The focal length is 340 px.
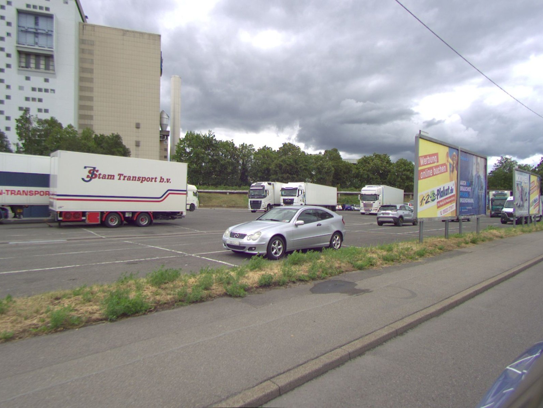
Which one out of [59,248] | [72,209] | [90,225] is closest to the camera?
[59,248]

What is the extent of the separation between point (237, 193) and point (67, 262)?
227 feet

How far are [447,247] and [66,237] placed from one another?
15.1 metres

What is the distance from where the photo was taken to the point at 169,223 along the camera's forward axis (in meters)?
22.6

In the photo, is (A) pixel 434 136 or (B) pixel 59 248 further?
(A) pixel 434 136

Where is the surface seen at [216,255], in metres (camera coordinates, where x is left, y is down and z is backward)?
(1.54, 1.37, -9.26)

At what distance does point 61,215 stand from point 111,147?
193 feet

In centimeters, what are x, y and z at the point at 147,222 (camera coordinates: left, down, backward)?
(763, 111, -2012)

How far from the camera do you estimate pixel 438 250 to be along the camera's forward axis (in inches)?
418

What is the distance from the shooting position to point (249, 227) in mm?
8975

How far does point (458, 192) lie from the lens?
13.8 metres

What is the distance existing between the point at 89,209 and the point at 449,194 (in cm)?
1726

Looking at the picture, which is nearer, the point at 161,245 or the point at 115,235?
the point at 161,245

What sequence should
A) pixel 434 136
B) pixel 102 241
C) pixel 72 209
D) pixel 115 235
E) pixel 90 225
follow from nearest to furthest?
pixel 434 136
pixel 102 241
pixel 115 235
pixel 72 209
pixel 90 225

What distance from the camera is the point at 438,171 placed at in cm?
1242

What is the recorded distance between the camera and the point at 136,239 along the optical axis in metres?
14.2

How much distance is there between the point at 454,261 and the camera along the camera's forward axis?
8913 millimetres

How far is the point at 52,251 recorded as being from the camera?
31.6 ft

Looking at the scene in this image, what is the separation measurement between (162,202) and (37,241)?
8.19 m

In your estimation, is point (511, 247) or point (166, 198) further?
point (166, 198)

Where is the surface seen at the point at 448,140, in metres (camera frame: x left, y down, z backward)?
(-6.50, -2.23, -12.93)

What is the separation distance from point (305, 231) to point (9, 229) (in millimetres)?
15460

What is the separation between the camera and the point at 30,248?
34.9 ft
